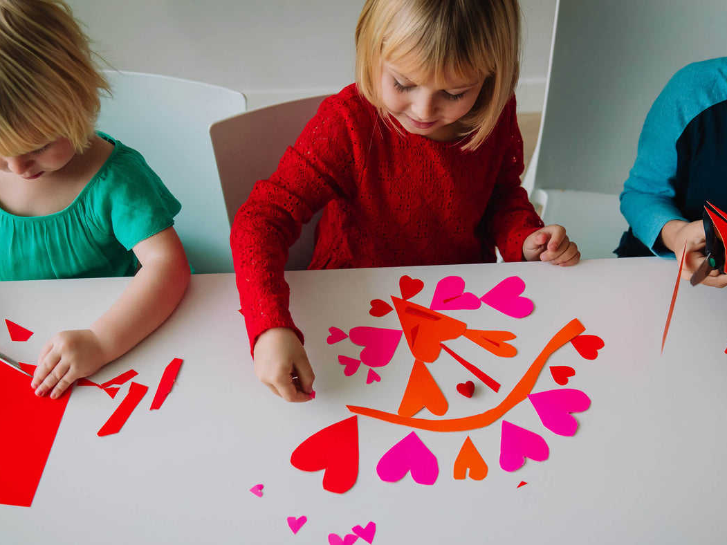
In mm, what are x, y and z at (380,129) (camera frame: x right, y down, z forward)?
(28, -228, 896)

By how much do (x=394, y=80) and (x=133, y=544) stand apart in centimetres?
62

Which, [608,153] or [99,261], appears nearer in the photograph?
[99,261]

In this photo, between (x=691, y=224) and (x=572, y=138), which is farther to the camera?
(x=572, y=138)

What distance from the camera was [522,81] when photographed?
8.35 feet

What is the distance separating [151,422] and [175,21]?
2144 millimetres

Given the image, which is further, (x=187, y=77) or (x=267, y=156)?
(x=187, y=77)

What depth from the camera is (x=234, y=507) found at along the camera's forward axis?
58 cm

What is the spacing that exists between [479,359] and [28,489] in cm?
52

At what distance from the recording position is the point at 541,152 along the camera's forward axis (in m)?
1.35

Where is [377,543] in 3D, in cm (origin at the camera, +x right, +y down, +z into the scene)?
(1, 27, 55)

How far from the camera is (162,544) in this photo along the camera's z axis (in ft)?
1.83

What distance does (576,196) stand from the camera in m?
1.38

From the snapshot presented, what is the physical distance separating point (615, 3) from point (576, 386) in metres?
0.90

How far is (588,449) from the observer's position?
2.01 feet

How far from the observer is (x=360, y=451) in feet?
2.03

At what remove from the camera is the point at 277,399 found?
26.5 inches

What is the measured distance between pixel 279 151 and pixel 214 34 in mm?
1612

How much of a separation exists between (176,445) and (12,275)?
0.58m

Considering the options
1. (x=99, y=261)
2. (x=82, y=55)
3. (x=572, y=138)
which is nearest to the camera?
(x=82, y=55)

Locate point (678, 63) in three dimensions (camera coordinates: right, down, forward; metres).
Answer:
(0.70, -0.46, 1.21)

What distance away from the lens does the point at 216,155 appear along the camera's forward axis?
0.96 meters

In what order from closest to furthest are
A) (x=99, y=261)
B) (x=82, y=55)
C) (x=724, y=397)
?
(x=724, y=397), (x=82, y=55), (x=99, y=261)
